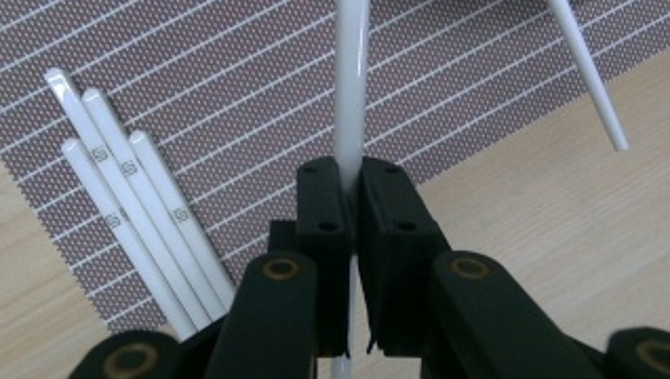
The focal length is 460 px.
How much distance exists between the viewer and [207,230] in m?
0.179

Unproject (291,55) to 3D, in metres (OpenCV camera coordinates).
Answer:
(-0.017, -0.052, 0.175)

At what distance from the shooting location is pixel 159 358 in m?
0.056

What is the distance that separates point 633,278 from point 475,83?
0.375ft

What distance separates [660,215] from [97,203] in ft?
0.770

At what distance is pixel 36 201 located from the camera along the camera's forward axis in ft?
0.551

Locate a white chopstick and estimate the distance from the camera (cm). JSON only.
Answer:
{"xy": [350, 51], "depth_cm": 8.9}

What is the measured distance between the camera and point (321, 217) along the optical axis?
8.3cm

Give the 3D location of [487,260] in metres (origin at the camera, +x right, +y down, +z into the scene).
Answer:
(0.025, 0.011, 0.076)

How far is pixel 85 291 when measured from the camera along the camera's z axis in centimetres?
17.5

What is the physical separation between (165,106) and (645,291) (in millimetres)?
221

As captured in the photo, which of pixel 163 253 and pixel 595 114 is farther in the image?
pixel 595 114

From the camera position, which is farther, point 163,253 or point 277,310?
point 163,253

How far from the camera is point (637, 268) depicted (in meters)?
0.210

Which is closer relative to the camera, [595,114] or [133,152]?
[133,152]

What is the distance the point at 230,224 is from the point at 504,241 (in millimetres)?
115

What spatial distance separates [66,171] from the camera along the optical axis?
0.168 meters

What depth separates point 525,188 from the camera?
19.7 cm
